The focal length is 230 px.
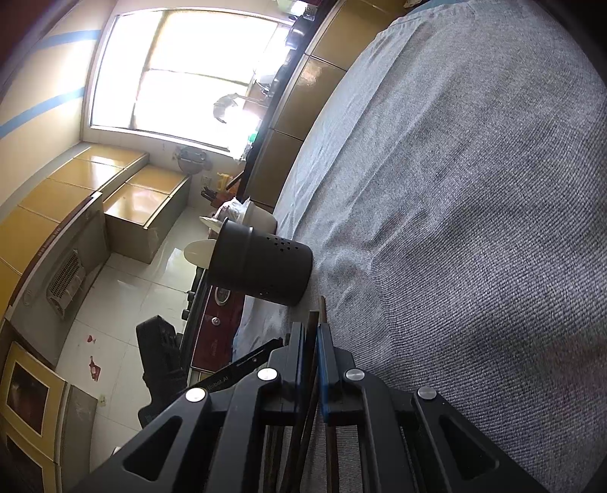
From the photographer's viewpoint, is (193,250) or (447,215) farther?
(193,250)

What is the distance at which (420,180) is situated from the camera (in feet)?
0.361

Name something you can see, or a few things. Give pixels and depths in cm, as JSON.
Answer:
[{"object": "holder", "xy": [261, 265], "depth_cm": 22.3}, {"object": "chopstick", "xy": [311, 380], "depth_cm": 13.1}]

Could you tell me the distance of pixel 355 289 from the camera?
14.7 centimetres

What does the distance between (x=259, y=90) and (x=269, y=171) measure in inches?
28.01

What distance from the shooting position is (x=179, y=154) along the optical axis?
1.497 metres

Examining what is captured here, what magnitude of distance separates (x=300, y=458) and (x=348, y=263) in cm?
14.1

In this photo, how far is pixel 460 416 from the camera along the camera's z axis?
0.050 meters

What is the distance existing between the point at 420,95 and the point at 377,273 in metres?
0.133

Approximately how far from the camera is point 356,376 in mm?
78

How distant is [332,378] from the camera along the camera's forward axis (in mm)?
78

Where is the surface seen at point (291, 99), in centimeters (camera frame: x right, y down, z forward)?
(-7.4, -77.4, 86.8)

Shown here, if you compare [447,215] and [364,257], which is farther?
[364,257]

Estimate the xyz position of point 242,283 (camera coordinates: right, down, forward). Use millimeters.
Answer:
(-64, 15, 225)

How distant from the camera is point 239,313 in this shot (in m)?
0.755

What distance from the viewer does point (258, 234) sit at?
234 millimetres

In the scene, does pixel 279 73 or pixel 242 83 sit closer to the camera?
pixel 279 73

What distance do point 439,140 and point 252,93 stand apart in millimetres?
1654
